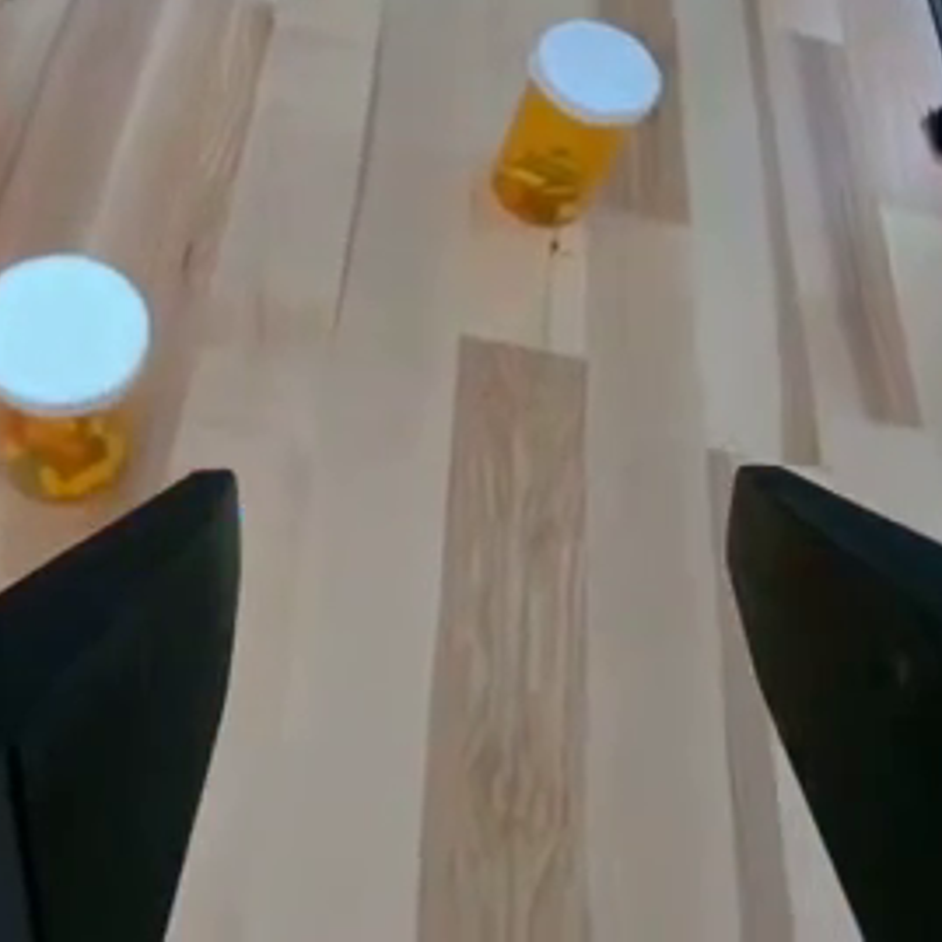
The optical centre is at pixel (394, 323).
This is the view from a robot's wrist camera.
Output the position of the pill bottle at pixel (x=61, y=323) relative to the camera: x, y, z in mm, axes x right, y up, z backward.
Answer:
(-85, -1, -289)
